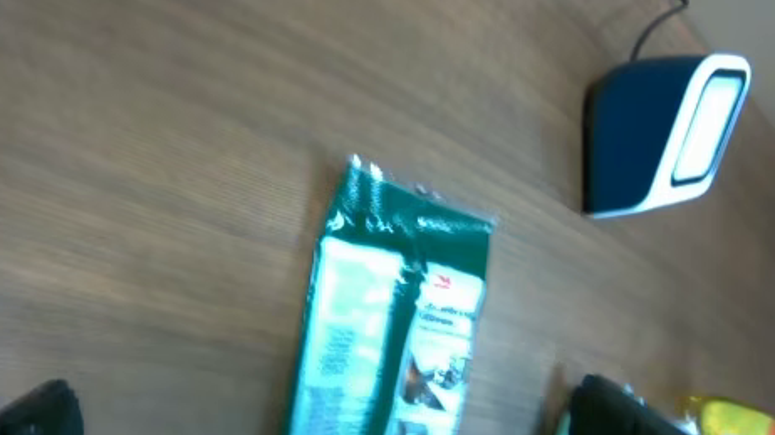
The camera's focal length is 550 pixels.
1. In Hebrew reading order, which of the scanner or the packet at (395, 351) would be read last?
the packet
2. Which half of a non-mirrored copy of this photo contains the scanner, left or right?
right
